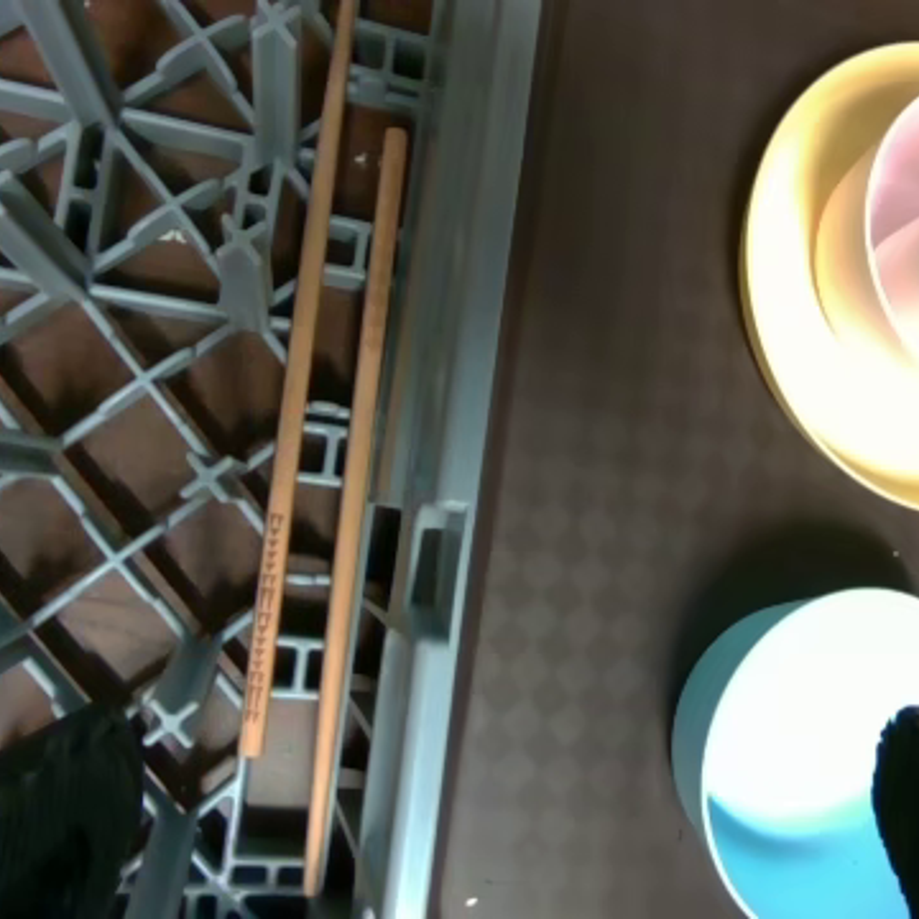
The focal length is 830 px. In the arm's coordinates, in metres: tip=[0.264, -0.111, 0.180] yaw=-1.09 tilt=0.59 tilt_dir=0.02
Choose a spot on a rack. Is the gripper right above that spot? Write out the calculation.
Rack: at (488, 256)
Spot straight below the gripper: (342, 603)
Gap right in the picture ≈ 0.023 m
Gap up in the picture ≈ 0.086 m
Picture right, in the arm's axes = (cos(yaw), sin(yaw)) = (cos(-1.09), sin(-1.09)) = (0.462, -0.887)
Picture up, in the arm's axes = (-sin(yaw), cos(yaw)) = (0.887, 0.462)
Move = gap right × picture right + gap up × picture up = 0.023 × (0.462, -0.887) + 0.086 × (0.887, 0.462) = (0.087, 0.019) m
Target = tip + move = (0.264, -0.111) + (0.087, 0.019) = (0.351, -0.092) m
Distance to move = √(0.087² + 0.019²) = 0.089 m
Lined up (within 0.02 m)? 0.089 ≥ 0.02, so no
